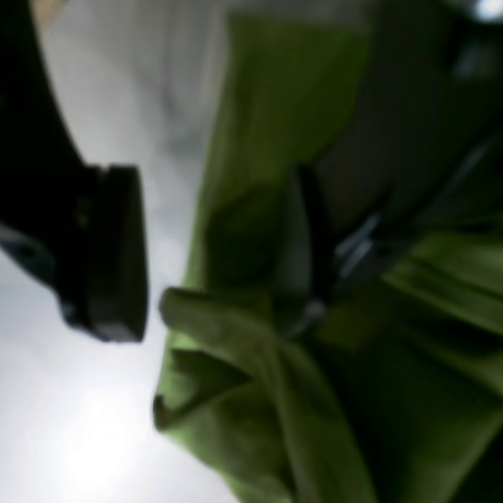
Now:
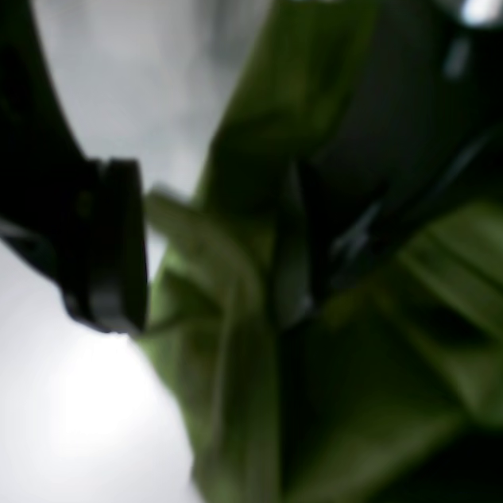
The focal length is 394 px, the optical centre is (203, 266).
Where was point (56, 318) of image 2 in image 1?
[63, 425]
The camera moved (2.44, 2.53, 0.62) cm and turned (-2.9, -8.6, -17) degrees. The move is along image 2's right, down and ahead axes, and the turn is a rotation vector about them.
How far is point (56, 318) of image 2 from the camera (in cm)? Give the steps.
In image 1: (63, 425)
Lens distortion: too large to triangulate
Estimated depth ≈ 24.6 cm
